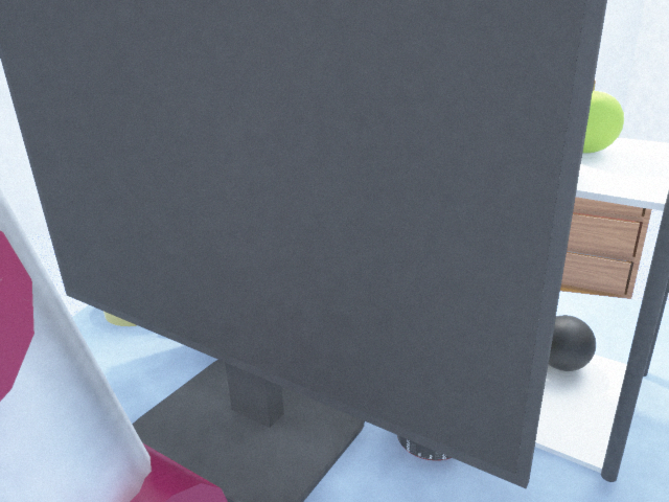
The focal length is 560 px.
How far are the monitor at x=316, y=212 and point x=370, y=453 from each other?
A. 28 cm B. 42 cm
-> A
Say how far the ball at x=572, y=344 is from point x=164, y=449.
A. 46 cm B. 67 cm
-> A
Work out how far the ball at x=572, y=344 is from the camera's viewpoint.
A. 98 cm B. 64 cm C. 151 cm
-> B
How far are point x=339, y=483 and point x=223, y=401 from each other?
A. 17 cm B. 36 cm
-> A
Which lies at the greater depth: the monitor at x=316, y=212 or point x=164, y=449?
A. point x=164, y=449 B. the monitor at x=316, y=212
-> A
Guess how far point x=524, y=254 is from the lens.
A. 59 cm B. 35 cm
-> B
